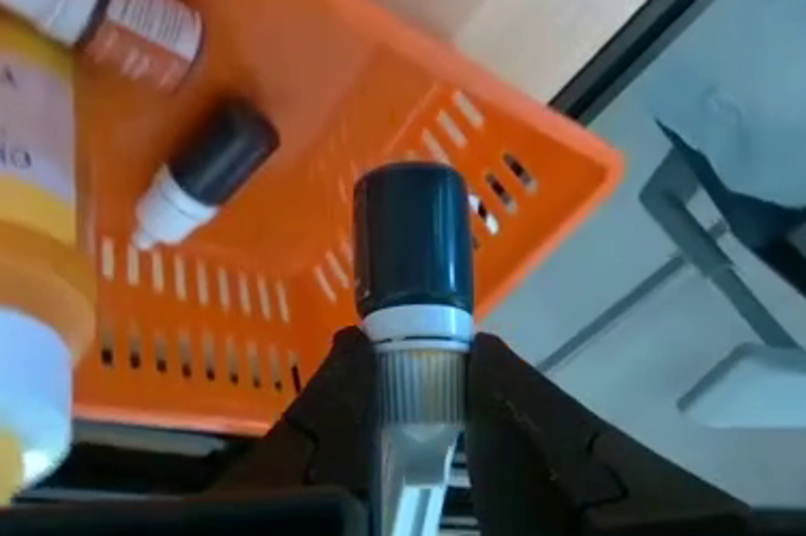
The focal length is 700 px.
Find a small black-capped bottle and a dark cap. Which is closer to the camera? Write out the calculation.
Small black-capped bottle: pixel (204, 168), depth: about 16.8 cm
Dark cap: pixel (414, 236), depth: about 10.4 cm
Compare the depths: 10.4 < 16.8
Answer: dark cap
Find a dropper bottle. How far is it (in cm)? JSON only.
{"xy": [86, 5], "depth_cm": 13.5}
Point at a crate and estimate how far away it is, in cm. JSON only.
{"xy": [376, 82], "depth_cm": 18.4}
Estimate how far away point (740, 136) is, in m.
0.645
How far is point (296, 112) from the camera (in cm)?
18.4
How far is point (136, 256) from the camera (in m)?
0.187
